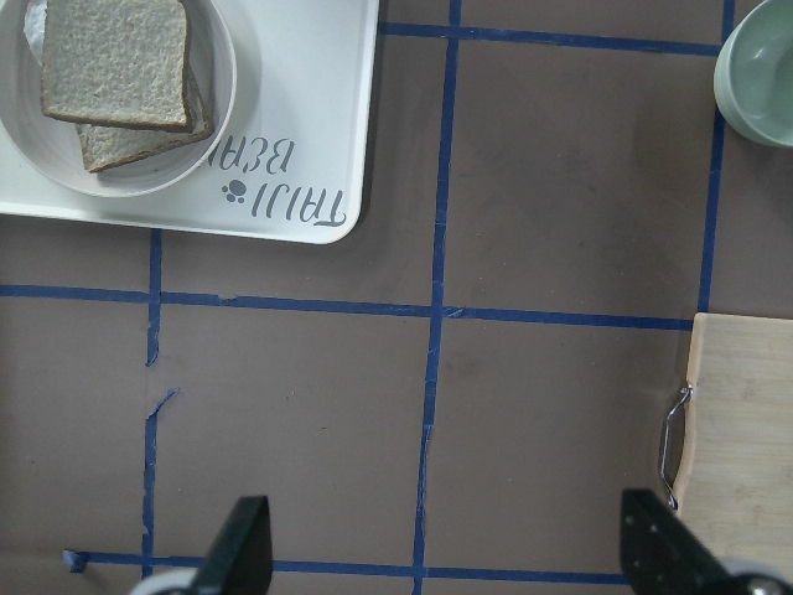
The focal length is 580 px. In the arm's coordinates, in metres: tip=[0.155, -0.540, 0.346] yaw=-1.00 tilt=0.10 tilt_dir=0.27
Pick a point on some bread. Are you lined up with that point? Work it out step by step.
Bread: at (114, 68)
Where the gripper would land: (403, 356)
Gap right in the image: about -0.218 m
Gap up in the image: about 0.235 m
Image right, in the arm's axes = (cos(yaw), sin(yaw)) = (cos(-1.00), sin(-1.00)) = (0.540, -0.841)
Image up, in the arm's axes = (-sin(yaw), cos(yaw)) = (0.841, 0.540)
Move = gap right * image right + gap up * image up = -0.218 * (0.540, -0.841) + 0.235 * (0.841, 0.540) = (0.080, 0.310) m
Target = tip + move = (0.155, -0.540) + (0.080, 0.310) = (0.235, -0.230) m
Distance to move = sqrt(0.080^2 + 0.310^2) = 0.320 m
Lined up (within 0.02 m)? 0.320 >= 0.02, so no
